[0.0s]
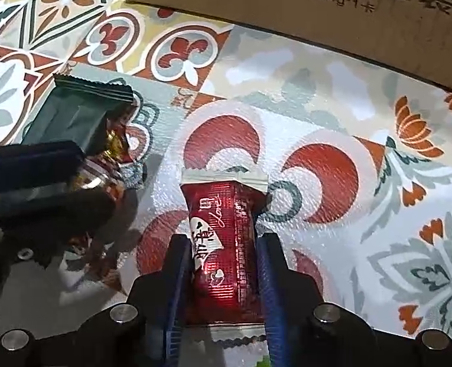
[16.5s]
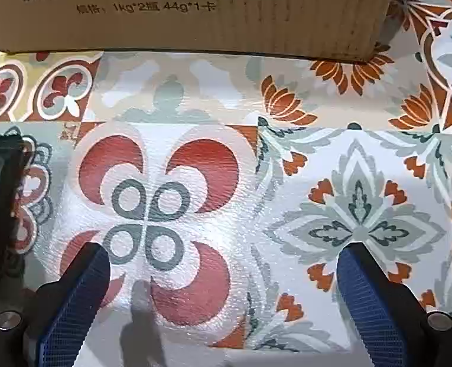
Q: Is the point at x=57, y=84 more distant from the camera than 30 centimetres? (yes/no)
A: no
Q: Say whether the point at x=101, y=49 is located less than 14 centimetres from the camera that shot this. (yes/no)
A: no
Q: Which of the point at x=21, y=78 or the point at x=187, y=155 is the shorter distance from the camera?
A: point at x=187, y=155
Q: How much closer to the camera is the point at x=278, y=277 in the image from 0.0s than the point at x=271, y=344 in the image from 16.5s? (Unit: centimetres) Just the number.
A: 3.6
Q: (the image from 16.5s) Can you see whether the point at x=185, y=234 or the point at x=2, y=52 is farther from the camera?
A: point at x=2, y=52
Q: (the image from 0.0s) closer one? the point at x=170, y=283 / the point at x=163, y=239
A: point at x=170, y=283
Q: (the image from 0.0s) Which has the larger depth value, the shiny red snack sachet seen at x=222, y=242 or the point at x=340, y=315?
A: shiny red snack sachet seen at x=222, y=242
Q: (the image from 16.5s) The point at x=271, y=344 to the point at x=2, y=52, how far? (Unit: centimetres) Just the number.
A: 24.4
